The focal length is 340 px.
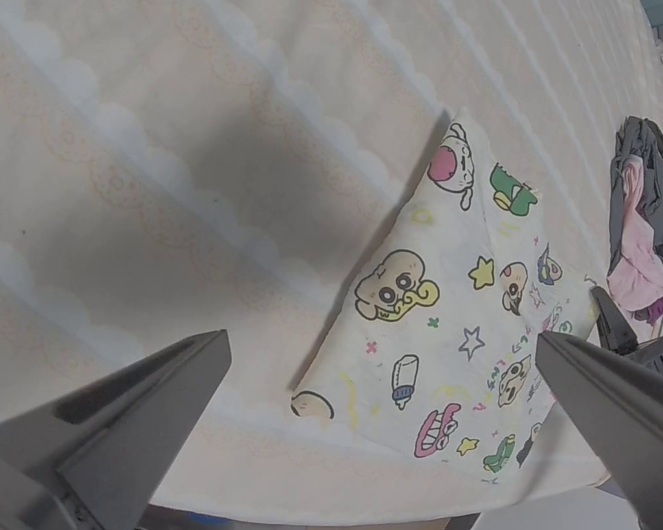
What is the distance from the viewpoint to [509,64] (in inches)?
9.65

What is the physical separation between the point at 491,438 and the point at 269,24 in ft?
1.112

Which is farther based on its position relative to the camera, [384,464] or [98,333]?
[384,464]

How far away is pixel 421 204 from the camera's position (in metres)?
0.183

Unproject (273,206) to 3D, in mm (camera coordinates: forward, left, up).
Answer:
(170, 30, 29)

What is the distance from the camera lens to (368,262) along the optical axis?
19.2cm

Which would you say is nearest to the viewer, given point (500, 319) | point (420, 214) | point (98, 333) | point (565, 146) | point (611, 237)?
point (98, 333)

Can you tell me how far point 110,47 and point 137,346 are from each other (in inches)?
5.26

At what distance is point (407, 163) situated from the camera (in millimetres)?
207

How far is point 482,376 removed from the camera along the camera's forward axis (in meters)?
0.224

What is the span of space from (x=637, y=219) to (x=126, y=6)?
0.681 meters

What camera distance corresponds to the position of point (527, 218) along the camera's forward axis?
0.229 m

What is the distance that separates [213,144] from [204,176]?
0.051ft

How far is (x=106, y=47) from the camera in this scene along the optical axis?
0.375ft

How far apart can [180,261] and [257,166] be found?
0.191ft

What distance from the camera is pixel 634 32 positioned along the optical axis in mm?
486

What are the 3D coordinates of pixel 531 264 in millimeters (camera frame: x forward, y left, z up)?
(249, -162, -6)

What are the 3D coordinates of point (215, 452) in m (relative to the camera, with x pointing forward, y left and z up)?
(0.180, 0.064, -0.105)

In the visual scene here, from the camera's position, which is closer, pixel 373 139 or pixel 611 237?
pixel 373 139

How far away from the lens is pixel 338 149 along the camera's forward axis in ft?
0.594

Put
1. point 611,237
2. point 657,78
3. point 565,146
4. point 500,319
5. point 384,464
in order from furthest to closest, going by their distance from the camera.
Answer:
point 657,78 → point 611,237 → point 565,146 → point 384,464 → point 500,319

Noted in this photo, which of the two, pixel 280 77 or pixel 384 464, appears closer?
pixel 280 77

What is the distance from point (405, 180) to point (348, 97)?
6.6 centimetres
